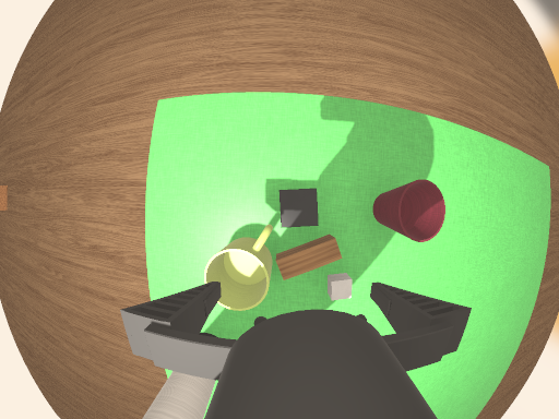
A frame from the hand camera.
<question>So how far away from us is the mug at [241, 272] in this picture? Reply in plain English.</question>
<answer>It's 0.341 m away.</answer>
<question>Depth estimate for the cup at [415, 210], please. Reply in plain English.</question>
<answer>Around 0.295 m.</answer>
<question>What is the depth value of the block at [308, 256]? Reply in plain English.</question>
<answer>Somewhere near 0.302 m.</answer>
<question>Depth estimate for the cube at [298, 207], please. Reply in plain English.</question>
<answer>Looks like 0.291 m.</answer>
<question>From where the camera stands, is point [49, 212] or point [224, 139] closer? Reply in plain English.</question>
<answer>Point [224, 139] is nearer the lens.</answer>
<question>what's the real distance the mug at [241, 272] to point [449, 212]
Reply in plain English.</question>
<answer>0.405 m or so.</answer>
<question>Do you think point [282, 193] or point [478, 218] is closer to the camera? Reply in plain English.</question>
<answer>It's point [282, 193].</answer>
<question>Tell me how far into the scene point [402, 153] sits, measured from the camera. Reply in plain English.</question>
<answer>0.337 m.</answer>
